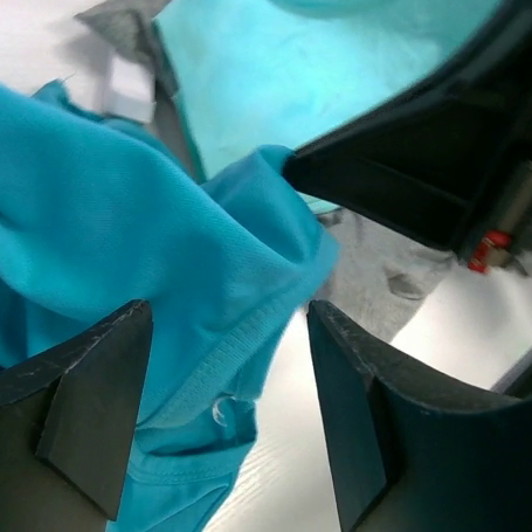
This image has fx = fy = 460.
Prompt: To turn away from the grey garment @ (385, 275), should the wrist camera pan right or left?
Response: left

Prompt: Of the left or right border of the picture, which does the grey garment @ (385, 275) sit nearer to?
Response: right

